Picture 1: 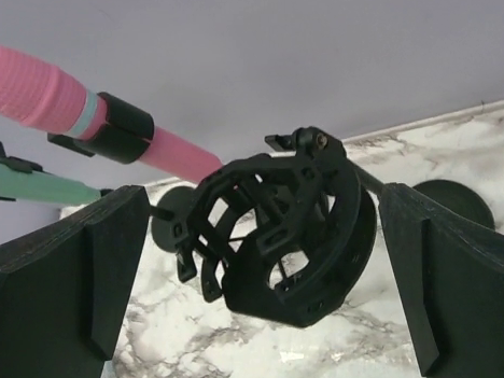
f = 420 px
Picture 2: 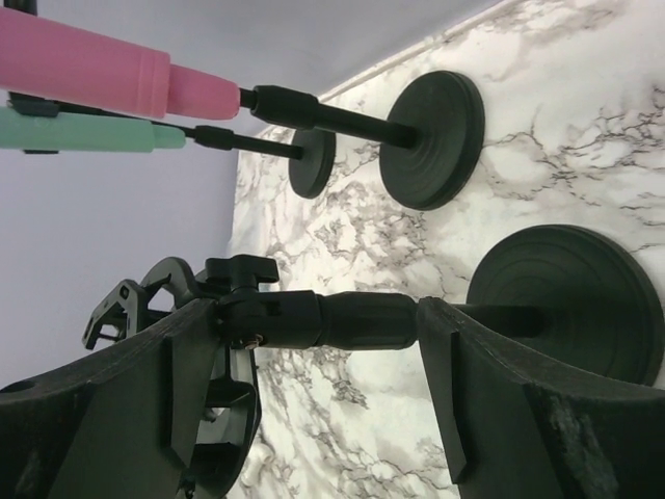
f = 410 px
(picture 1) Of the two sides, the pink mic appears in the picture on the left.
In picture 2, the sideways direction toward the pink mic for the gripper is left.
